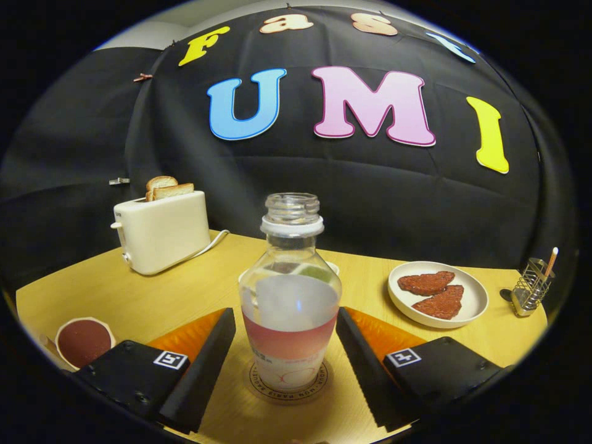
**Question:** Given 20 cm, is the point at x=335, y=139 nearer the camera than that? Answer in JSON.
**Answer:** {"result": false}

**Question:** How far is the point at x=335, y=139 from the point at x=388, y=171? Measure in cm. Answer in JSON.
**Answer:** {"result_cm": 17}

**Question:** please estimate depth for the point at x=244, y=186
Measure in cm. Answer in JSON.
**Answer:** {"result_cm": 61}

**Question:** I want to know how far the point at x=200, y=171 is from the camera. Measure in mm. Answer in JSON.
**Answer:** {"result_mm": 648}

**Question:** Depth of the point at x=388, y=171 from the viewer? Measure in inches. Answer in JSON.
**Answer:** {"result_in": 19}

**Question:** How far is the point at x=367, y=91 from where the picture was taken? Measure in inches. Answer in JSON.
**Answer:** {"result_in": 17}

